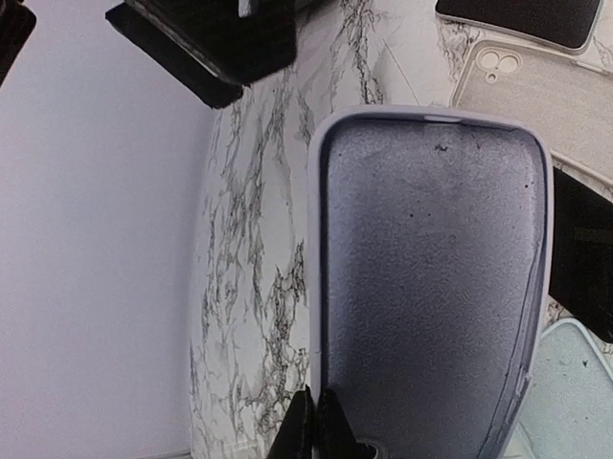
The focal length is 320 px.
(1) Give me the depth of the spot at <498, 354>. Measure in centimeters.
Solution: Approximately 9.1cm.
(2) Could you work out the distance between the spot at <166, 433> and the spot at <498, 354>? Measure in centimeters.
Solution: About 78.9cm, straight-line.
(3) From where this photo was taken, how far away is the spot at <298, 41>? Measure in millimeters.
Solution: Approximately 415mm.
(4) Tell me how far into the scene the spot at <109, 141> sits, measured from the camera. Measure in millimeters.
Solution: Close to 504mm.
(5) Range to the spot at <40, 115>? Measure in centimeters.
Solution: 41.0cm.
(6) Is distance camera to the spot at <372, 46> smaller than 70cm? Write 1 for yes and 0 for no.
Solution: 1
